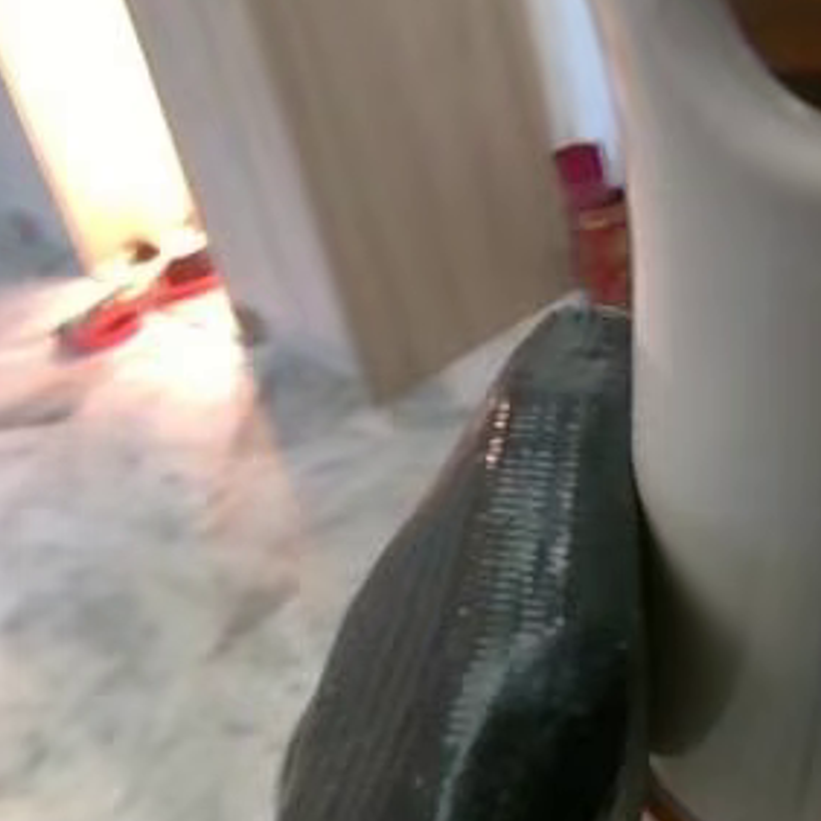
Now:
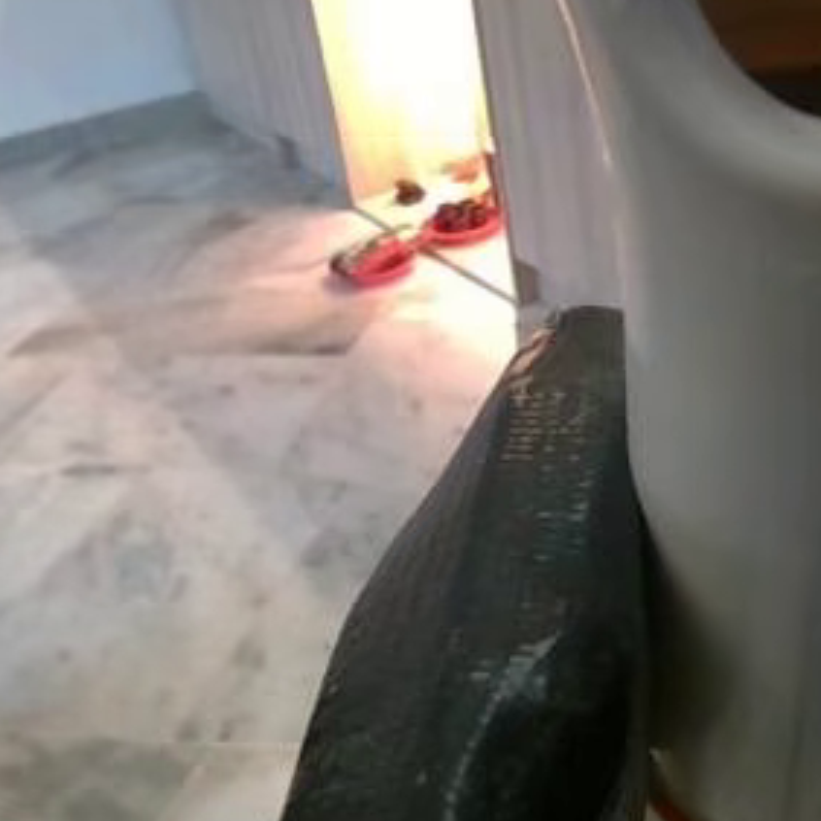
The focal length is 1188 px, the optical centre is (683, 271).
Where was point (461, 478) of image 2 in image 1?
on the gripper
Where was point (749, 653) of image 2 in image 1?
on the gripper
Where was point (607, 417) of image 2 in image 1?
on the gripper
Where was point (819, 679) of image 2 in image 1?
on the gripper
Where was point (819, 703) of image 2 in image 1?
on the gripper
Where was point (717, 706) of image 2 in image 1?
on the gripper
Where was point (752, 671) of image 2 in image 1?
on the gripper
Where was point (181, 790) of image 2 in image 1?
out of view
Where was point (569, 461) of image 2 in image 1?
on the gripper
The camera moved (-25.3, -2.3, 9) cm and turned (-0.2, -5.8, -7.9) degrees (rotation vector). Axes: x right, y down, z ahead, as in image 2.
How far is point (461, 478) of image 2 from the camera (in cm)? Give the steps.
Same point in image 1: it moves with the camera, so can't triangulate
Estimated depth ≈ 8.6 cm
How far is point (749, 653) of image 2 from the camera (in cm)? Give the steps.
Same point in image 1: it moves with the camera, so can't triangulate
Estimated depth ≈ 7.0 cm
